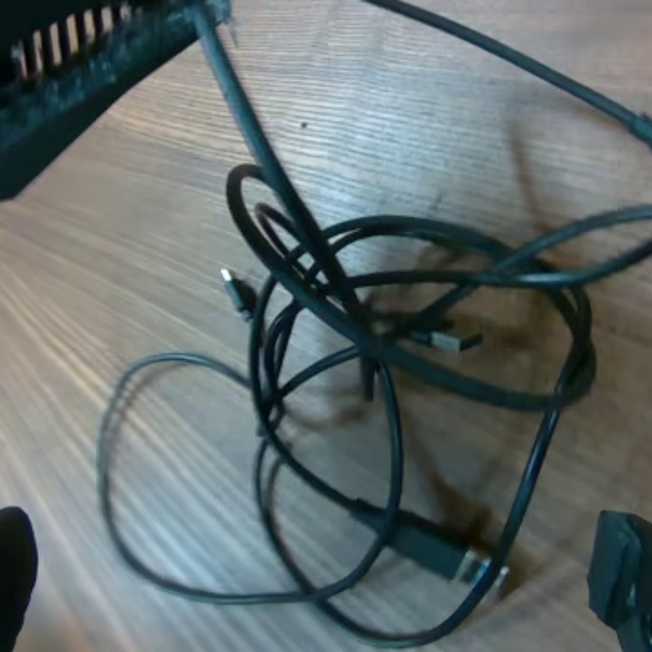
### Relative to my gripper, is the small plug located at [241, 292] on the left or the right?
Left.

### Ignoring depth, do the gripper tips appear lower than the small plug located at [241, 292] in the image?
Yep.

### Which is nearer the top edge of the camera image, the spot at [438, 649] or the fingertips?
The fingertips.

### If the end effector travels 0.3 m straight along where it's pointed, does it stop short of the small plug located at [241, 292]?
Nope.

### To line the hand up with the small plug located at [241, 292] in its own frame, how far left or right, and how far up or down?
Left 0.038 m, down 0.027 m.

